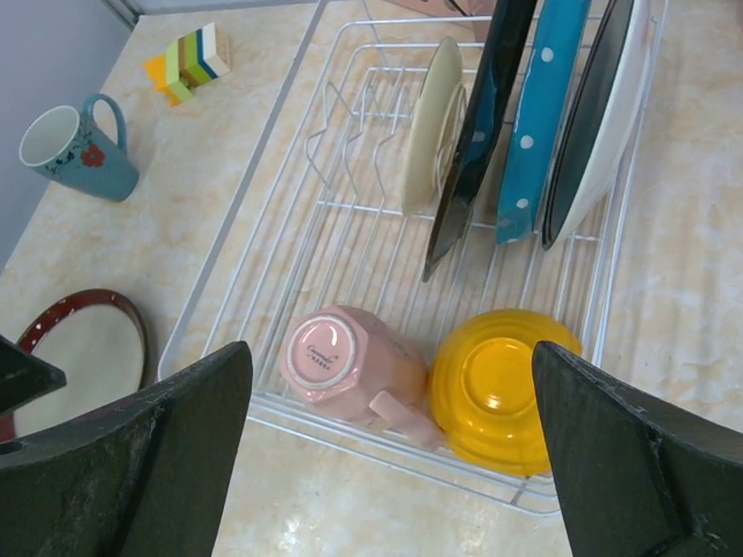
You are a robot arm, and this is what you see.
Prompt: How far away from the fingertips is the pink mug seen at (348, 361)? Roughly is fine. Spell it out.
Response: seventeen centimetres

Prompt: Would the gripper still be short of the yellow bowl seen at (499, 384) after advancing 10 centimetres in the direction it points?
Response: no

Prompt: How should I move, left or right, to get my gripper in line with the yellow bowl seen at (499, 384)?
Response: right

Prompt: Advance the TCP 42 centimetres along its approach direction: would it remain short of the teal dotted plate seen at (541, 116)?
Response: no

Prompt: To center the gripper on the square black-rimmed plate seen at (482, 129), go left or right?
Response: right

